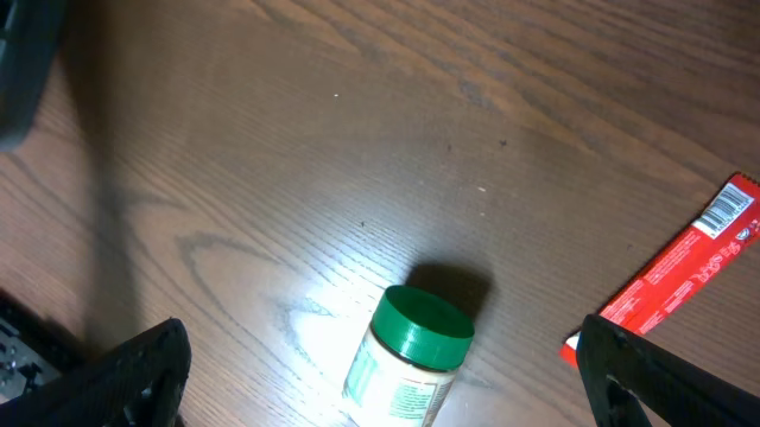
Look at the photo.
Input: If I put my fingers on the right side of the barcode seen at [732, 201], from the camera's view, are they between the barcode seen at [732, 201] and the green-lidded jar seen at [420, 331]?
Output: no
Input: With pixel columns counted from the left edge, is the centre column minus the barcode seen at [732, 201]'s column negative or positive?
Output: negative
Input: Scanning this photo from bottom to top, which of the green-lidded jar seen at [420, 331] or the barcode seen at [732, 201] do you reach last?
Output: the barcode
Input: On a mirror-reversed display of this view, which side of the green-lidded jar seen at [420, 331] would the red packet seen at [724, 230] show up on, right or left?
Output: left
